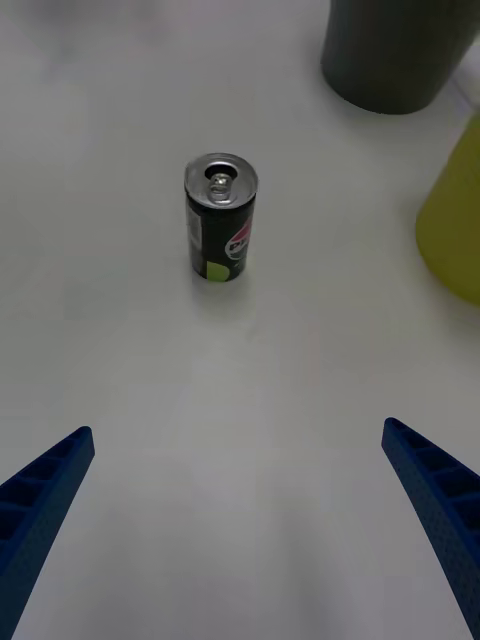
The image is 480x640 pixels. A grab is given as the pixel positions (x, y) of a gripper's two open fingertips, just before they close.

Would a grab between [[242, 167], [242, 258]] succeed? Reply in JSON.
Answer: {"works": true}

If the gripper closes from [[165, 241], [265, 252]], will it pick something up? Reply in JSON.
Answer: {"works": false, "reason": "slips"}

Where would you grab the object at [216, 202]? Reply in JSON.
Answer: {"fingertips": [[171, 203], [266, 213]]}

